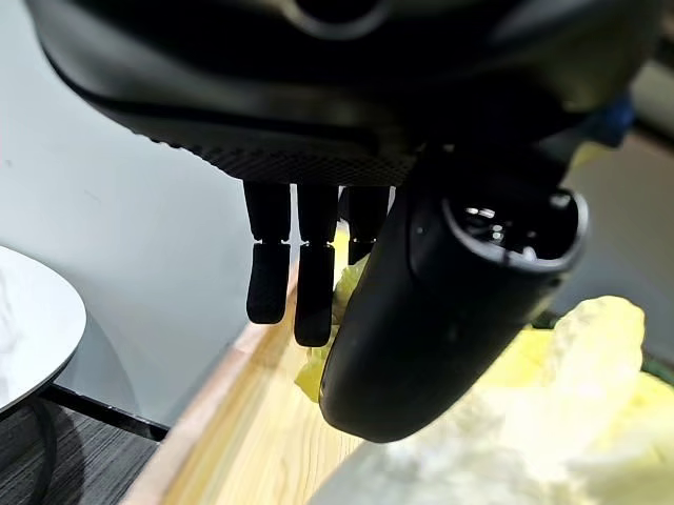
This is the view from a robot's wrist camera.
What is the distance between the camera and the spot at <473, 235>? Roughly 1.9 in.
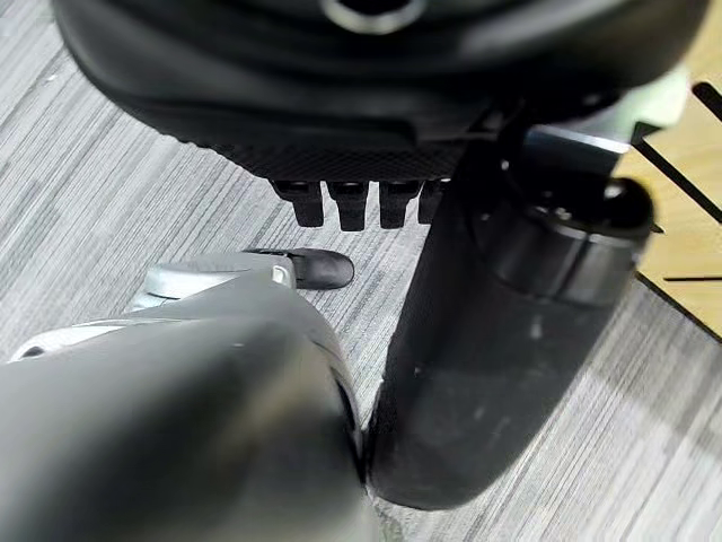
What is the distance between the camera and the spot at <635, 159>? Roughly 15.6 in.
